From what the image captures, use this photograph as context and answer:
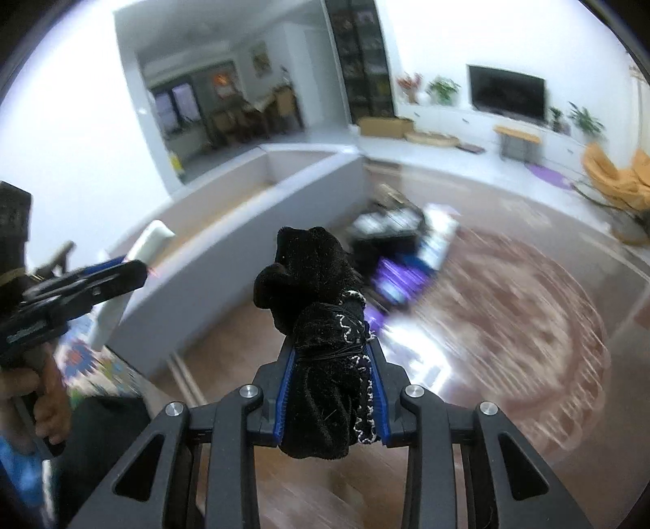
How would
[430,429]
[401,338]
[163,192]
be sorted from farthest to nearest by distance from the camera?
[163,192]
[401,338]
[430,429]

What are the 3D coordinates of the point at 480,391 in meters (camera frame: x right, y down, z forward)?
(0.141, 0.103, 0.184)

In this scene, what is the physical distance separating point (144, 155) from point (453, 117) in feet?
9.71

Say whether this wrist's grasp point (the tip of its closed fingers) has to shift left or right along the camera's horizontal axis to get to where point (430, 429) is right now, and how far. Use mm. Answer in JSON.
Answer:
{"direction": "right", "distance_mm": 27}

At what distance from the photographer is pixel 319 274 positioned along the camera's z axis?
4.64 inches

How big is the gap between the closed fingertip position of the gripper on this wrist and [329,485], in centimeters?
13.5

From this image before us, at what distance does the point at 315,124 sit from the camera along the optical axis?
3766mm

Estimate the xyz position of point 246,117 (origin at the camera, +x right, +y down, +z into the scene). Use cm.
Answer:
(-147.3, -288.7, 361.7)

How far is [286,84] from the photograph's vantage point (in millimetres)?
3311

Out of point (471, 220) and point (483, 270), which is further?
point (471, 220)

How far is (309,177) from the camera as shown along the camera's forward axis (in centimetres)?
34.5

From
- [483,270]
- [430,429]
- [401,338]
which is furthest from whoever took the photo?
[483,270]

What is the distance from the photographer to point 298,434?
3.29 inches

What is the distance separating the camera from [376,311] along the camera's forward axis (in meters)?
0.26

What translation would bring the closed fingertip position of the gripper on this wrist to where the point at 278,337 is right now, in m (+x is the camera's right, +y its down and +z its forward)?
(-0.060, 0.030, 0.151)

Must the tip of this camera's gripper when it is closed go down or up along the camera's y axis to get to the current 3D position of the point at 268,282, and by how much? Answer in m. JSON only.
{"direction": "up", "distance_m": 0.035}

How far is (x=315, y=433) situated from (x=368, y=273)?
231 mm

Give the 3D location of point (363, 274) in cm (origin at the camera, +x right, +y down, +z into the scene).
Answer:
(4.1, -0.5, 29.6)

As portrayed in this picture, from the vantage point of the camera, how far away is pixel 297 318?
122mm

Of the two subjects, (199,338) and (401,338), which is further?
(199,338)

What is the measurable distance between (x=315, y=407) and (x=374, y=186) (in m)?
0.51

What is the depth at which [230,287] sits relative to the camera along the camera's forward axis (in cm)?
30.8

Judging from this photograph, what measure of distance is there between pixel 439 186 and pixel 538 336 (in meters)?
0.38

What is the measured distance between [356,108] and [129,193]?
294.9cm

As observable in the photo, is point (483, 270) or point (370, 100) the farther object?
point (370, 100)

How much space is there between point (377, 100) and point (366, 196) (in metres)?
3.07

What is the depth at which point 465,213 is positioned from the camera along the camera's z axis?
1.266 feet
